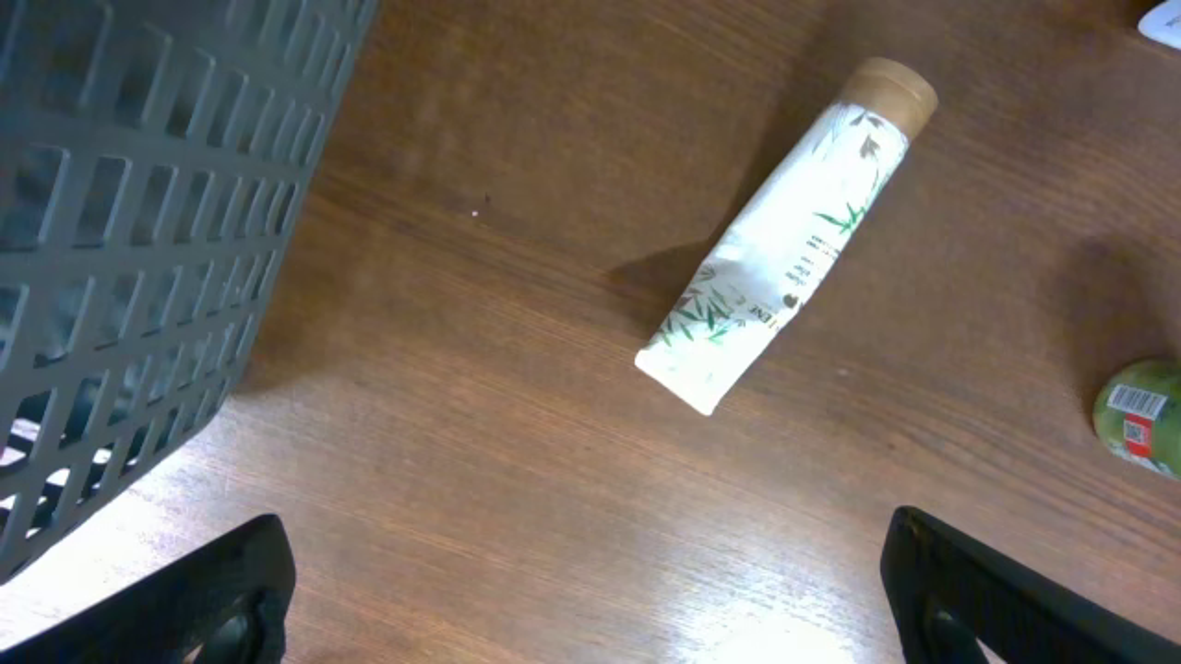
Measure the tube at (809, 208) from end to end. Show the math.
True size ≈ 20.6 cm
Opposite edges: (674, 391), (911, 71)
Size in pixels = √((911 − 674)² + (391 − 71)²) = 398 px
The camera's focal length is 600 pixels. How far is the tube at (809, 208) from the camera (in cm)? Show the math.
Distance from the camera = focal length × true size / size in pixels = 600 × 20.6 / 398 = 31.1 cm
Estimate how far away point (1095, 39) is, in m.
0.349
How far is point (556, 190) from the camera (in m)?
0.353
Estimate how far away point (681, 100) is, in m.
0.347
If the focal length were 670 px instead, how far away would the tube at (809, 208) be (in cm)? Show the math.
Distance from the camera = focal length × true size / size in pixels = 670 × 20.6 / 398 = 34.7 cm
